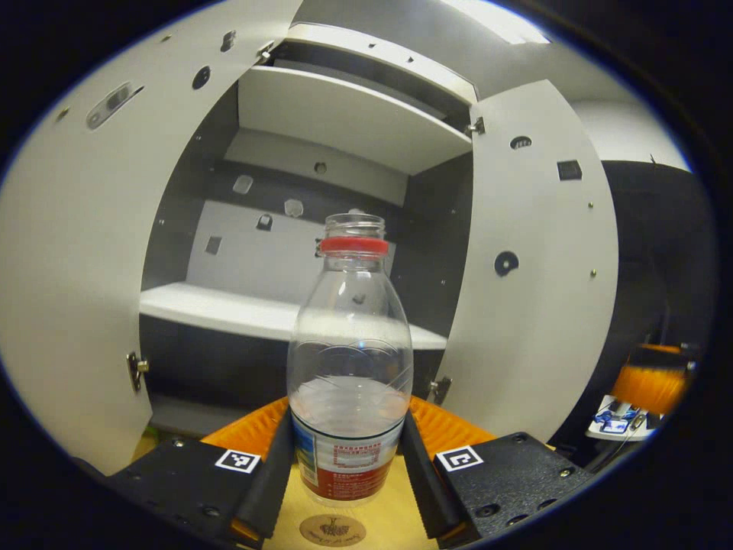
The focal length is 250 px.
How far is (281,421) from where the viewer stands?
3.93 inches

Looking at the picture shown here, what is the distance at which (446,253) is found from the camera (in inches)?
18.63

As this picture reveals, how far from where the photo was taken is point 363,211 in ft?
1.906

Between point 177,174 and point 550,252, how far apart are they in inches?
20.28

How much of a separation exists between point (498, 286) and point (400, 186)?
41.6 cm

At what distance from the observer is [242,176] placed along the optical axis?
445mm

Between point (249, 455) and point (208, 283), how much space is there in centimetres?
48.4

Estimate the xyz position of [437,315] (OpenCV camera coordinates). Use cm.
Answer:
(13.8, 8.9, 45.4)

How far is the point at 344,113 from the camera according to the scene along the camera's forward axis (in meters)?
0.393

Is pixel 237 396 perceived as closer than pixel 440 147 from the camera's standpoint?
Yes

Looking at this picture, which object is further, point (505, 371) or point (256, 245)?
point (256, 245)

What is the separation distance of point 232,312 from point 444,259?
396 mm

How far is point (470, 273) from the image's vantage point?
0.394 metres

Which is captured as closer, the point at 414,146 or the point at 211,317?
the point at 211,317

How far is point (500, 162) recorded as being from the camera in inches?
14.04

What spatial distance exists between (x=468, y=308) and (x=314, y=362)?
0.347m

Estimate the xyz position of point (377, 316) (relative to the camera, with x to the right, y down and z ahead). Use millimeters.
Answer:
(5, 20, 101)

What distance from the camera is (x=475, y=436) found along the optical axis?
0.084m

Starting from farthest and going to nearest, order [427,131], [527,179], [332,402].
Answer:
[427,131] → [527,179] → [332,402]

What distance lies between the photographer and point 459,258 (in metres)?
0.439

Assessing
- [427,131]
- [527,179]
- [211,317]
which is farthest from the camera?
[427,131]

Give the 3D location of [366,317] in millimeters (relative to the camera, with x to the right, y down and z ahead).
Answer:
(0, 20, 99)

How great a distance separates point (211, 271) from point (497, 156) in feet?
2.086
